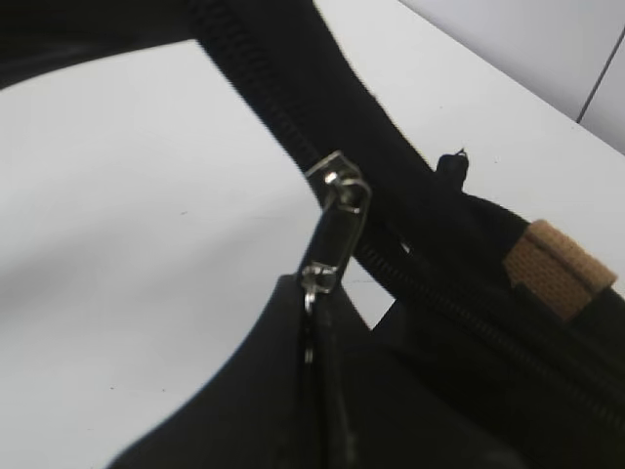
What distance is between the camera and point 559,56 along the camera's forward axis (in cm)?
39.5

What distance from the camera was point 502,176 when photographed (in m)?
0.349

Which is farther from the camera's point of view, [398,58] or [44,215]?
[398,58]

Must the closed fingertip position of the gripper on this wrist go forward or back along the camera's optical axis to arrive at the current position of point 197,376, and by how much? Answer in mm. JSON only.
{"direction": "forward", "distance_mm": 170}

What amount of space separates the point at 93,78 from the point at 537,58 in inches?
15.79

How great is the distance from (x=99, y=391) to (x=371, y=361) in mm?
265

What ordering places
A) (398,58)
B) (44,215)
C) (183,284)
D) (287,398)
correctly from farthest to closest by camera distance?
1. (398,58)
2. (44,215)
3. (183,284)
4. (287,398)

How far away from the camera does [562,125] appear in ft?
1.223

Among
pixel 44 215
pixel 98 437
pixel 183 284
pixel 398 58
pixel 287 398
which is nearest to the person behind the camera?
pixel 287 398

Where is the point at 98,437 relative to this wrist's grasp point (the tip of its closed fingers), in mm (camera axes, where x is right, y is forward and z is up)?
(-123, 155, -101)

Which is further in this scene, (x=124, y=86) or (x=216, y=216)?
(x=124, y=86)

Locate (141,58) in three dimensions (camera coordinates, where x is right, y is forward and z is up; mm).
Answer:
(-167, 465, 153)

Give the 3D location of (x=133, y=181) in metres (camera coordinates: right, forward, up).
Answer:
(-0.143, 0.381, 0.028)

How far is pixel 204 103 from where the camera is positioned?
42.3cm

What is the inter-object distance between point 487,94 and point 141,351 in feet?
1.072

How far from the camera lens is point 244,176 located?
374 millimetres

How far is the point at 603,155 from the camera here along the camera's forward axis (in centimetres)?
35.4

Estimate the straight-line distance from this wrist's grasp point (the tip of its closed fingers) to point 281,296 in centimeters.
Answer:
1.9

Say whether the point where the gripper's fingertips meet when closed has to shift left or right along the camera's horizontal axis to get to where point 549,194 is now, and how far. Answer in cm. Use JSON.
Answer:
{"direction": "right", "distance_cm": 16.5}

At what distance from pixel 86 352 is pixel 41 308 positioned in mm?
50

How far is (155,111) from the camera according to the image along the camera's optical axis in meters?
0.422

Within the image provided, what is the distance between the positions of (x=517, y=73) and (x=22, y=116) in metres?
0.445

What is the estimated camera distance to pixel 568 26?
377 millimetres

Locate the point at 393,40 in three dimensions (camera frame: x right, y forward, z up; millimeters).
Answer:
(73, 447, 164)

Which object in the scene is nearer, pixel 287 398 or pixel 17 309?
pixel 287 398

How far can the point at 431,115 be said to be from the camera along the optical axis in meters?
0.389

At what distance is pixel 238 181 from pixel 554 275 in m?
0.278
